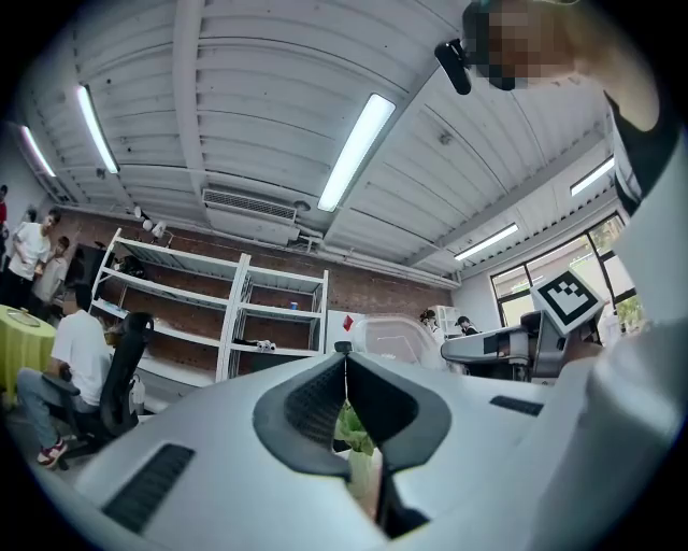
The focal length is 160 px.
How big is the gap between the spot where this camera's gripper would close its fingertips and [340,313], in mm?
1890

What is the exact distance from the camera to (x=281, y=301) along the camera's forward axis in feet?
7.465

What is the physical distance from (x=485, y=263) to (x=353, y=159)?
158.72 inches

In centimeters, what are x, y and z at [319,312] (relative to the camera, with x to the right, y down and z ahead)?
(-28.7, 43.8, 186.9)

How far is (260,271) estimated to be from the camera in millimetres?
1724

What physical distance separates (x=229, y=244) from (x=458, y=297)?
5364 millimetres

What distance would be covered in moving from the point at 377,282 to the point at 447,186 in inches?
80.37

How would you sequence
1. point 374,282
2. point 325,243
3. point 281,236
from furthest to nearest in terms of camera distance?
point 374,282, point 325,243, point 281,236

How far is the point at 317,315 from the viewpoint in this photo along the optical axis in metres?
1.783

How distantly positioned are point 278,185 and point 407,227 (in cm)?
204.6

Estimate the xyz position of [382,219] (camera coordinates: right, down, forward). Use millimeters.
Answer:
(584, -871, 2389)

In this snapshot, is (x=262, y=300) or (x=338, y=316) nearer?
(x=338, y=316)

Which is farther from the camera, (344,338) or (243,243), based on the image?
(243,243)

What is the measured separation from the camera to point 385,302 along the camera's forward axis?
3.072 meters

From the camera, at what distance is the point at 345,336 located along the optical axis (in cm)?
186.2

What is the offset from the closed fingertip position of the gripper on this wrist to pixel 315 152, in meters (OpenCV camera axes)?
(-0.312, -1.361, 1.356)

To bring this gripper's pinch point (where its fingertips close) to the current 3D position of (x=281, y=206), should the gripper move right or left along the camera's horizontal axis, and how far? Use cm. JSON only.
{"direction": "left", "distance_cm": 80.4}

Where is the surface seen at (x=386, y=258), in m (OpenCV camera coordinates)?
(0.928, -0.366, 3.486)

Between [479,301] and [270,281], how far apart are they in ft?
15.154

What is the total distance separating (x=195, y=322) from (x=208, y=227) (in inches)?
57.02

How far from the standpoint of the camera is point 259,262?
92.90 inches

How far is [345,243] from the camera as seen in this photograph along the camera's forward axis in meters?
2.999

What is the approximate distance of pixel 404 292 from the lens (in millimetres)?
3390

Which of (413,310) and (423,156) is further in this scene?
(413,310)

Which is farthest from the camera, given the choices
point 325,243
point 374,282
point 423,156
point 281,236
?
point 374,282

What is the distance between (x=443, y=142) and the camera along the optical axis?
4.023ft

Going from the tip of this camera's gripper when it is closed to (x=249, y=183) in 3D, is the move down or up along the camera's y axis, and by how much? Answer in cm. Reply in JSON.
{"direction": "up", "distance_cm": 117.3}
